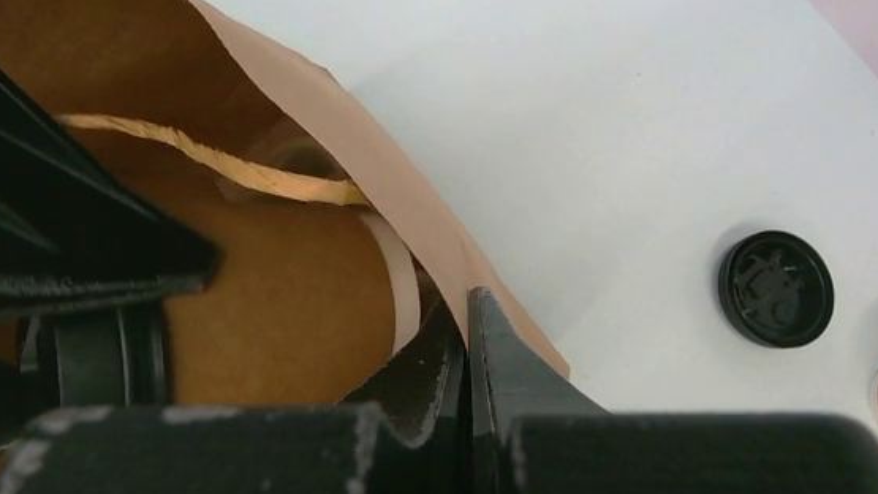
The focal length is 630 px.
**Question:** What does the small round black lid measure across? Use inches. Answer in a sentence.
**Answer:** In reality, the small round black lid is 3.6 in wide.

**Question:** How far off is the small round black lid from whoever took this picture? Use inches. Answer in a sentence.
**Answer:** Seen from the camera, the small round black lid lies at a depth of 19.4 in.

